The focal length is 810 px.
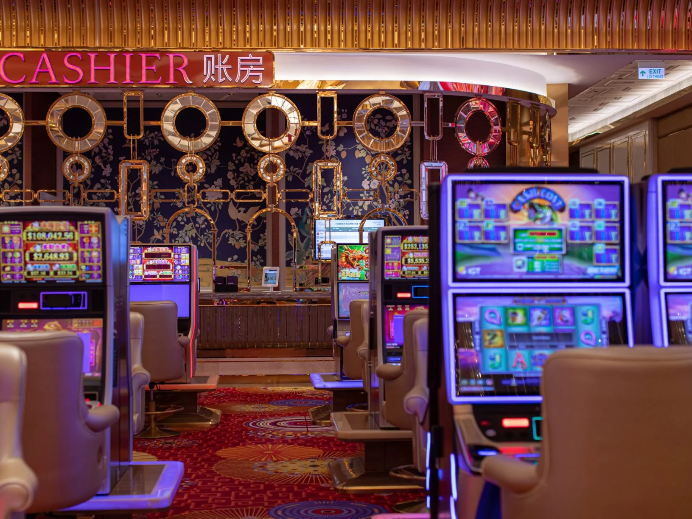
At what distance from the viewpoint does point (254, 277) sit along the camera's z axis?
11047 millimetres

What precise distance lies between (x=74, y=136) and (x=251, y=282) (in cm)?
325

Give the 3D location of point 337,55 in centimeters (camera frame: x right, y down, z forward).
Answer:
(-9, -222, 883)

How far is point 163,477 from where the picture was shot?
372cm

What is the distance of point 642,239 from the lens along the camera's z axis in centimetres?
274

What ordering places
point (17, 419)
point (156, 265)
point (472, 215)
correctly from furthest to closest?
point (156, 265)
point (472, 215)
point (17, 419)

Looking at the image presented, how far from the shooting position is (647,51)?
8449 mm

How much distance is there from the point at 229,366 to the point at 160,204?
322cm

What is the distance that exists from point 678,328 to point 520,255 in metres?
0.58

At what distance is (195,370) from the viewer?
7691mm

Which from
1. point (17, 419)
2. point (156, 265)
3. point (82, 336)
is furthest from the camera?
point (156, 265)

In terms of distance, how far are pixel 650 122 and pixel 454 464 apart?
35.2 feet

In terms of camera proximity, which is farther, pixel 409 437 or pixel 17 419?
pixel 409 437

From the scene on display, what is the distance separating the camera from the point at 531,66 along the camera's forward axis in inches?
366

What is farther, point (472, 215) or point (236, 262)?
point (236, 262)

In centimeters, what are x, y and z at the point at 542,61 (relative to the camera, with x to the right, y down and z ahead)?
(216, -218, 899)

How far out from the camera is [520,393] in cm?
256

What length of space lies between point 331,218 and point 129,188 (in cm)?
327

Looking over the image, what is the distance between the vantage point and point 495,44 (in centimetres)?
835

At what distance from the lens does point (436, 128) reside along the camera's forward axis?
29.2ft

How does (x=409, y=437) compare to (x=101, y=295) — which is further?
(x=409, y=437)

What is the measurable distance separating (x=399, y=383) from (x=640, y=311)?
5.41 feet

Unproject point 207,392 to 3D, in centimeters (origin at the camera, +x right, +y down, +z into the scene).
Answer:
(-135, 129, 784)
